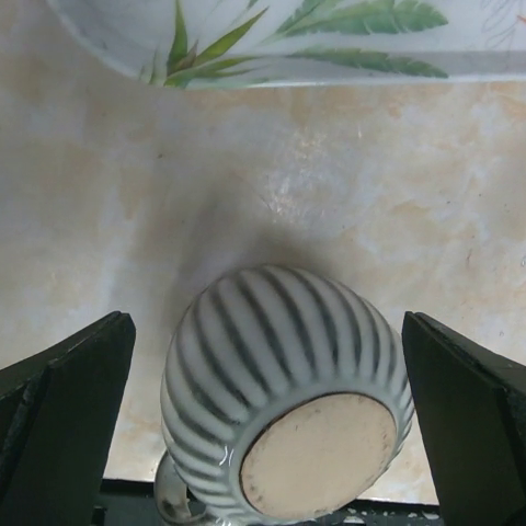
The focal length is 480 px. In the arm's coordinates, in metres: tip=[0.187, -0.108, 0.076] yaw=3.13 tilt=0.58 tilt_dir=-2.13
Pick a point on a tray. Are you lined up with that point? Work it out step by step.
Tray: pixel (175, 43)
Where the gripper would land: (246, 295)
Gap right in the picture ≈ -0.014 m
Gap up in the picture ≈ 0.083 m
Picture right, in the arm's axes = (cos(yaw), sin(yaw)) = (cos(3.13), sin(3.13)) = (-1.000, 0.012)
Picture up, in the arm's axes = (-sin(yaw), cos(yaw)) = (-0.012, -1.000)
Move = gap right · picture right + gap up · picture up = -0.014 · (-1.000, 0.012) + 0.083 · (-0.012, -1.000) = (0.013, -0.083) m
Target = tip + move = (0.187, -0.108) + (0.013, -0.083) = (0.200, -0.191) m
Length of the move = √(0.013² + (-0.083)²) = 0.084 m
Lined up (within 0.02 m)? 0.084 ≥ 0.02, so no
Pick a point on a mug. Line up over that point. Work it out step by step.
Mug: pixel (286, 400)
Where the gripper would land: (246, 295)
Gap right in the picture ≈ 0.003 m
Gap up in the picture ≈ -0.023 m
Picture right, in the arm's axes = (cos(yaw), sin(yaw)) = (cos(3.13), sin(3.13)) = (-1.000, 0.012)
Picture up, in the arm's axes = (-sin(yaw), cos(yaw)) = (-0.012, -1.000)
Move = gap right · picture right + gap up · picture up = 0.003 · (-1.000, 0.012) + (-0.023) · (-0.012, -1.000) = (-0.003, 0.023) m
Target = tip + move = (0.187, -0.108) + (-0.003, 0.023) = (0.184, -0.085) m
Length of the move = √((-0.003)² + 0.023²) = 0.023 m
Lined up before the move (within 0.02 m)? 0.023 ≥ 0.02, so no
